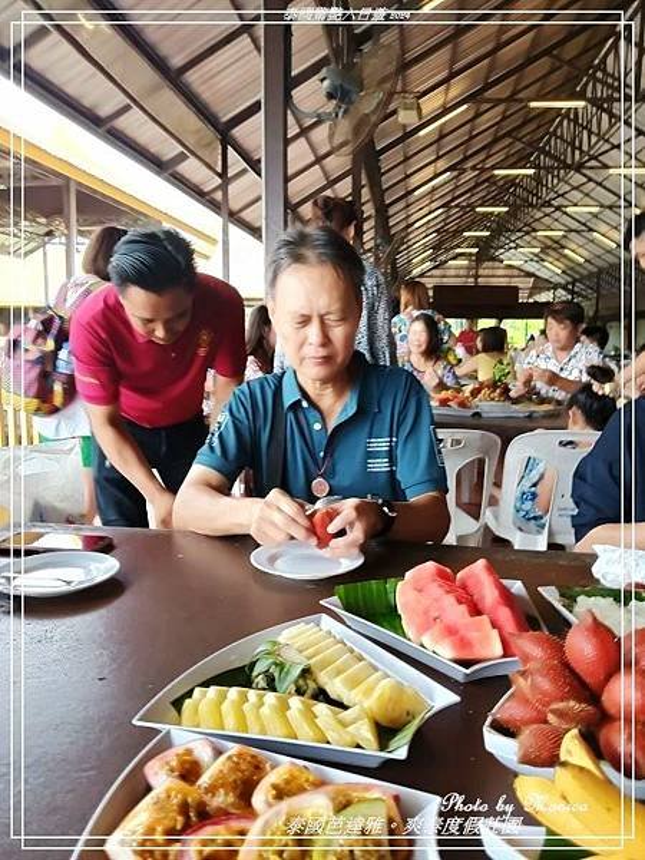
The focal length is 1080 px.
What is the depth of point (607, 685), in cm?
100.7
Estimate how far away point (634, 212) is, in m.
1.286
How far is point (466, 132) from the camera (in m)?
1.806
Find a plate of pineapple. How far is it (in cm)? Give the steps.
Location: (303, 694)
Endpoints: (162, 691), (457, 700)
Apparent span = √((457 − 162)² + (700 − 691)²) = 295 px
Physical span ≈ 30.2 cm
Distance from the camera = focal length × physical span ÷ apparent span = 1080 × 30.2 ÷ 295 = 110.6 cm
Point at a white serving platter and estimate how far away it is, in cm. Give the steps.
Location: (178, 737)
Endpoints: (106, 794), (439, 803)
Apparent span = √((439 − 106)² + (803 − 794)²) = 333 px
Physical span ≈ 29.4 cm
Distance from the camera = focal length × physical span ÷ apparent span = 1080 × 29.4 ÷ 333 = 95.4 cm
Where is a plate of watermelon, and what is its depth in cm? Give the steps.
Location: (442, 617)
Endpoints: (321, 602), (539, 628)
Apparent span = √((539 − 321)² + (628 − 602)²) = 220 px
Physical span ≈ 26.2 cm
Distance from the camera = focal length × physical span ÷ apparent span = 1080 × 26.2 ÷ 220 = 128.6 cm
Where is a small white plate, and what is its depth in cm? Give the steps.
Location: (301, 561)
Endpoints: (251, 556), (360, 565)
Apparent span = √((360 − 251)² + (565 − 556)²) = 109 px
Physical span ≈ 15.7 cm
Distance from the camera = focal length × physical span ÷ apparent span = 1080 × 15.7 ÷ 109 = 155.6 cm
